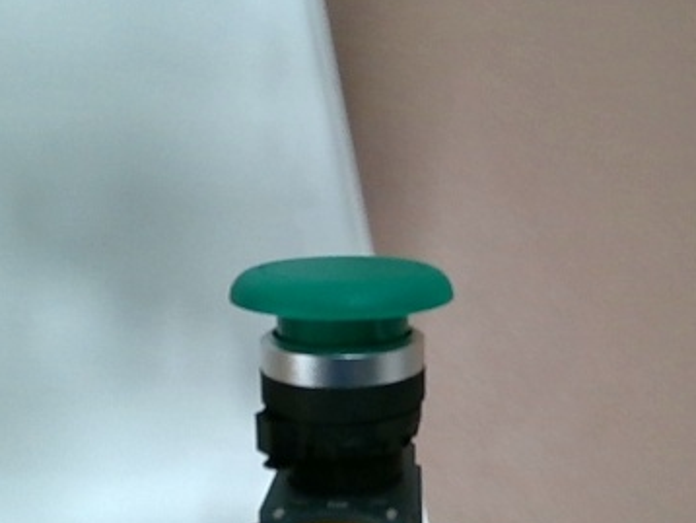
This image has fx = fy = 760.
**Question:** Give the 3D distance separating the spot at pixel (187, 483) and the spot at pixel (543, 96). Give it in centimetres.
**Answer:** About 19.7 cm

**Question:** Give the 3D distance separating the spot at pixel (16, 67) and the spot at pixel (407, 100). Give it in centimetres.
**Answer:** About 13.8 cm

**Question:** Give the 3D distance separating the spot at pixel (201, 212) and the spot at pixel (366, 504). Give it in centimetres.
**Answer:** About 13.4 cm

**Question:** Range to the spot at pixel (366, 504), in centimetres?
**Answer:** About 12.9 cm

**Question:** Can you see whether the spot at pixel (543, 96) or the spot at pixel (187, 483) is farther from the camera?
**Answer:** The spot at pixel (543, 96)

